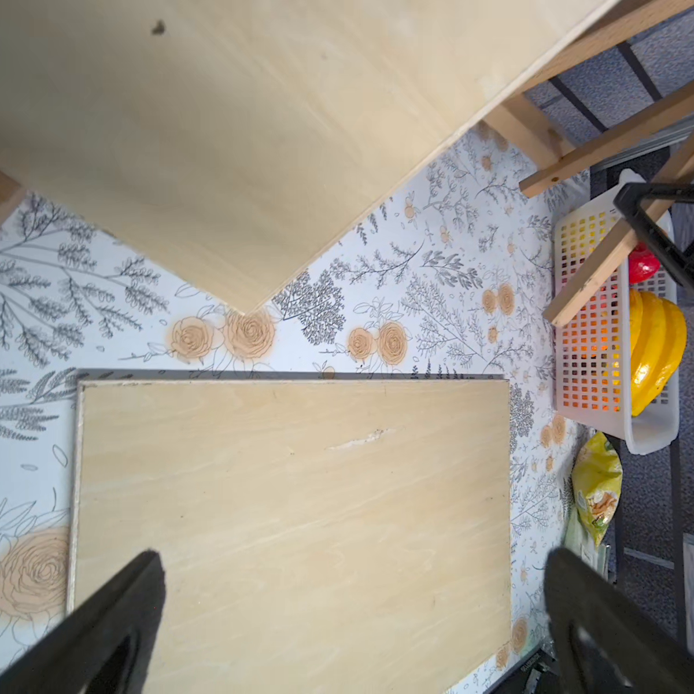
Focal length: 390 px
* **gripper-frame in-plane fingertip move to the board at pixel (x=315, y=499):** 3 cm left and 16 cm down
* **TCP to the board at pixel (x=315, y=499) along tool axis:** 17 cm
